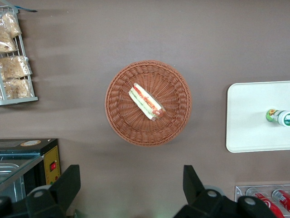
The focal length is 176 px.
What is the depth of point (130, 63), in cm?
60.0
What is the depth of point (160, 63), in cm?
55.6
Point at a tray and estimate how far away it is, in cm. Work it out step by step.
Pixel: (249, 118)
Edge pixels: (257, 82), (257, 151)
Span in pixels = 151 - 82 = 69 px
Actual span ≈ 25.6 cm
Depth = focal length × actual span / span in pixels = 176 × 25.6 / 69 = 65.3 cm
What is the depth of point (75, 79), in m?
0.604
